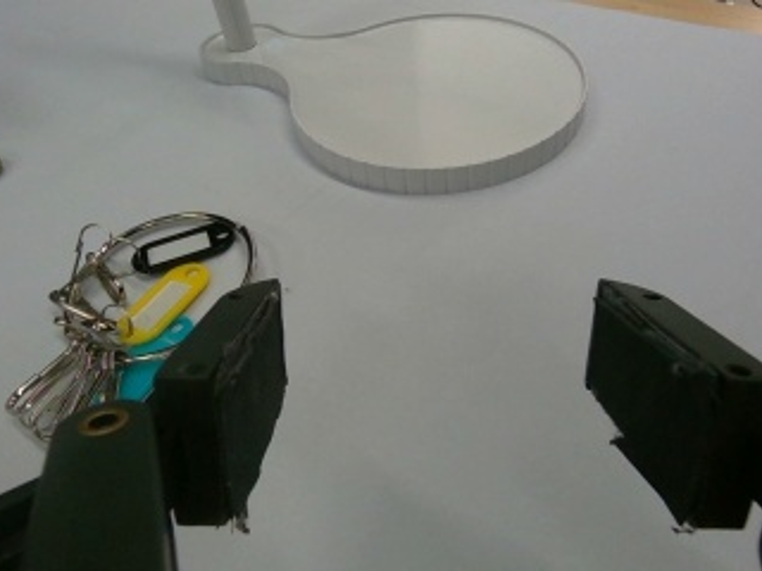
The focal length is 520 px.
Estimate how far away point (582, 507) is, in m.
0.161
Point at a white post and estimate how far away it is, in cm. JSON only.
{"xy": [239, 41], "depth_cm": 34.1}
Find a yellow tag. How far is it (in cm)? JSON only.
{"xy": [172, 291], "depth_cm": 22.6}
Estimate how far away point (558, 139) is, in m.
0.264
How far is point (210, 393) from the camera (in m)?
0.067
